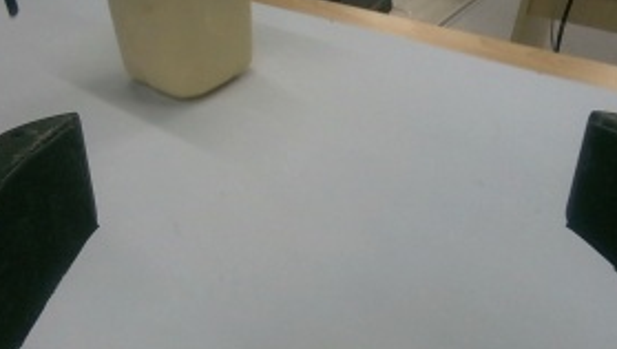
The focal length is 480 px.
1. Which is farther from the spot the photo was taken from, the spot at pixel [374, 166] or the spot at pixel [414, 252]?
the spot at pixel [374, 166]
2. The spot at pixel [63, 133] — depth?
78 millimeters
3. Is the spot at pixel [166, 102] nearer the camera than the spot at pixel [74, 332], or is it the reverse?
the spot at pixel [74, 332]
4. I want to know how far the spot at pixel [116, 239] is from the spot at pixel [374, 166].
152 millimeters
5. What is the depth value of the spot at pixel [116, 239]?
247 millimeters
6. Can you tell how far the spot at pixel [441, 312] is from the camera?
216 millimeters
